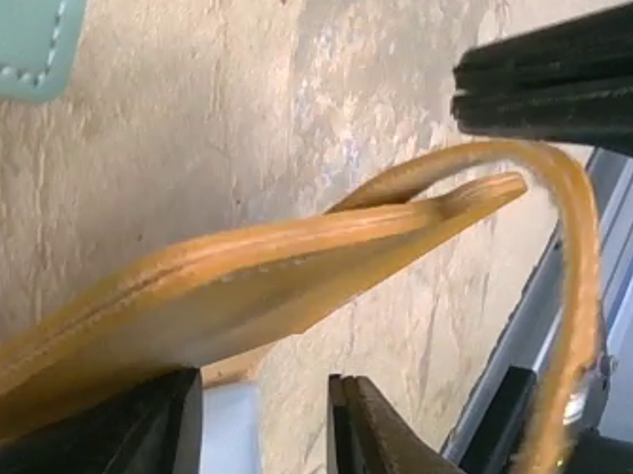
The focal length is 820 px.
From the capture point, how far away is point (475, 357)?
0.995 ft

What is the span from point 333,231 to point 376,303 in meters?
0.124

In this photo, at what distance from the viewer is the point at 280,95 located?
0.184 m

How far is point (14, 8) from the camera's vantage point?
0.091 metres

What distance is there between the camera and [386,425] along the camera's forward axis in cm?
11.1

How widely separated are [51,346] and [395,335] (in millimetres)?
157

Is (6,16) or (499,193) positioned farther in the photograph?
(499,193)

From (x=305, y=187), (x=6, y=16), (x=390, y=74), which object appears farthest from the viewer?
(x=390, y=74)

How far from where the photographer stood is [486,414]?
0.326 m

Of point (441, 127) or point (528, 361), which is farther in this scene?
point (528, 361)

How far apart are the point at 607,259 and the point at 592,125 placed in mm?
322

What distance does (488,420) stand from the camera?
12.83 inches

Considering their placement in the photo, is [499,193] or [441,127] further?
[441,127]

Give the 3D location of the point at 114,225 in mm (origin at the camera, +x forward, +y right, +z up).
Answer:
(145, -36, 2)

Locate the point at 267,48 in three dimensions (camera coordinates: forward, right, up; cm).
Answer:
(17.8, -1.1, 4.1)

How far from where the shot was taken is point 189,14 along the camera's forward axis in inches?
6.15

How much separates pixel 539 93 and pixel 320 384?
9.8 centimetres

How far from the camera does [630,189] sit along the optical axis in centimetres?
47.3

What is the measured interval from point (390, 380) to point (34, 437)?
150 mm

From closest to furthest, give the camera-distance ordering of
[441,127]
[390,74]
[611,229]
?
[390,74] < [441,127] < [611,229]

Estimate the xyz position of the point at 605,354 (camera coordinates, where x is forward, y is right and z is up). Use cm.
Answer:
(41.7, 14.7, -6.0)

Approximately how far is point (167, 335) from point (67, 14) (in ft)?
0.145

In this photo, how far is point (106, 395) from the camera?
122 millimetres
